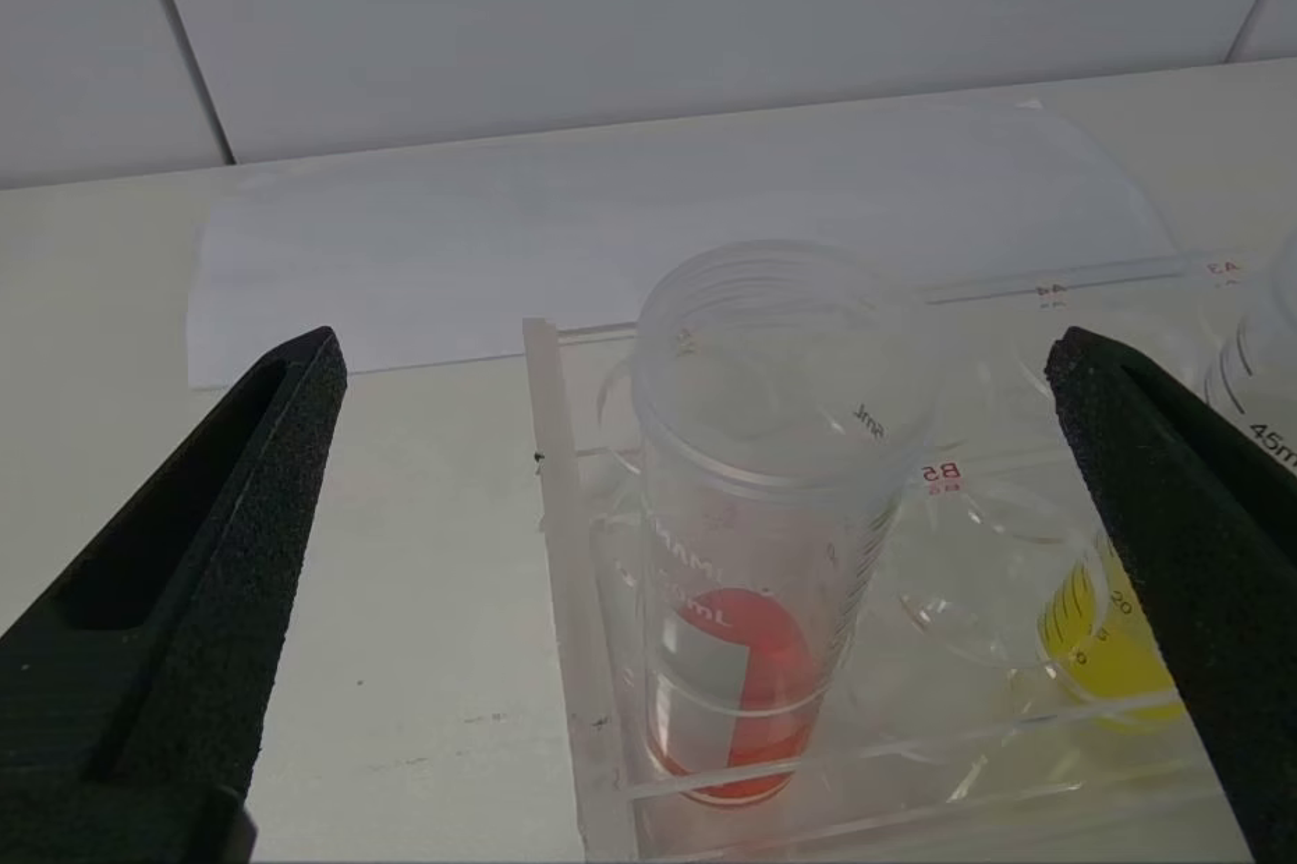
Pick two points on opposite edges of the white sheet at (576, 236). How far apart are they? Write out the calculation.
Actual span ≈ 31.4 cm
Opposite edges: (196, 281), (1121, 174)
Apparent span = √((1121 − 196)² + (281 − 174)²) = 931 px
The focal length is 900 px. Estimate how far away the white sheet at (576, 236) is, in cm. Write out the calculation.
Depth = focal length × actual span / apparent span = 900 × 31.4 / 931 = 30.4 cm
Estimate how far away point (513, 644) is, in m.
0.203
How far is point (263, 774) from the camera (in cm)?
18.5
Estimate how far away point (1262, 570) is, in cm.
7.8
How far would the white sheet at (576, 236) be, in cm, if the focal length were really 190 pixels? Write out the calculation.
Depth = focal length × actual span / apparent span = 190 × 31.4 / 931 = 6.4 cm
